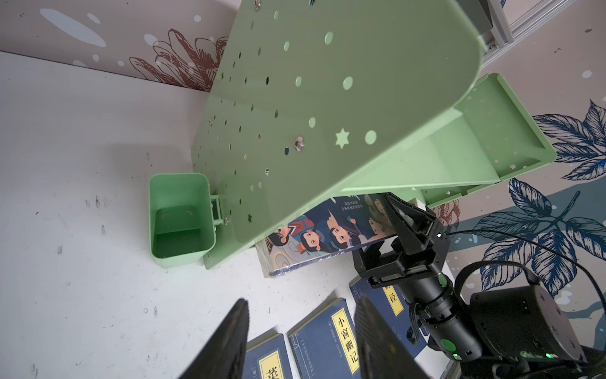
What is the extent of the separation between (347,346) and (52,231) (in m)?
0.454

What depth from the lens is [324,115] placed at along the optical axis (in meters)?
0.119

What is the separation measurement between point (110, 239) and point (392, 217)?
1.162 ft

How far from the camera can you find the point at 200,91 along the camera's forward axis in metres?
0.446

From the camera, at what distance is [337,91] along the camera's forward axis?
111 millimetres

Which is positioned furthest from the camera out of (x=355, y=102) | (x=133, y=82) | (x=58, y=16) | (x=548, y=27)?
(x=548, y=27)

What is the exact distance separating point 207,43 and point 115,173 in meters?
0.261

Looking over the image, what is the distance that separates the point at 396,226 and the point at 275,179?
16.3cm

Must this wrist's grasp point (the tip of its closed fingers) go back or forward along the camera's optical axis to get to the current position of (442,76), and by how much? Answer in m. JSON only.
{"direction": "back", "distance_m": 0.020}

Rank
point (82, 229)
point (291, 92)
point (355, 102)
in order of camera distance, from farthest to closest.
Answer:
point (82, 229) > point (291, 92) > point (355, 102)

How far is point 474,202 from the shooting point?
0.714 metres

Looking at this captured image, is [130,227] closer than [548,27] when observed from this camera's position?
Yes

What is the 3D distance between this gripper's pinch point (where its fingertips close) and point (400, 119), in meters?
0.086

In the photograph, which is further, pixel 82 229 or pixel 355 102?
pixel 82 229

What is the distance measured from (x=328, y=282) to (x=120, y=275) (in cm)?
33.6

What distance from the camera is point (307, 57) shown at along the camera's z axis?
13.0cm

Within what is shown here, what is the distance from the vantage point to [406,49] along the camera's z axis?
83 millimetres

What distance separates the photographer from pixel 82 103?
316 mm

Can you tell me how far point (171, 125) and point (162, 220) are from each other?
167mm

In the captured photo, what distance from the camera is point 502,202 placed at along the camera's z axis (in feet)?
2.152

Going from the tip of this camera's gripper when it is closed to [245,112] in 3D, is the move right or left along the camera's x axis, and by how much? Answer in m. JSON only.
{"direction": "left", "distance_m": 0.052}

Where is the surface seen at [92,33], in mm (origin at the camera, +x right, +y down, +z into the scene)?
(-314, -212, 319)

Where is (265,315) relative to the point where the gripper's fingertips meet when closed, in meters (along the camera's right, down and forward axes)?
(-0.057, 0.144, 0.247)

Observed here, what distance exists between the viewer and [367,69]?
97 millimetres

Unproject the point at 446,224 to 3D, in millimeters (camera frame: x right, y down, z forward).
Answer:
(534, 136, 786)

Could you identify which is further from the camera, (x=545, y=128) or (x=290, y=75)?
(x=545, y=128)

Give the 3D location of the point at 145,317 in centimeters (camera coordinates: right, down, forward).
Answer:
(-19.2, 15.3, 26.2)
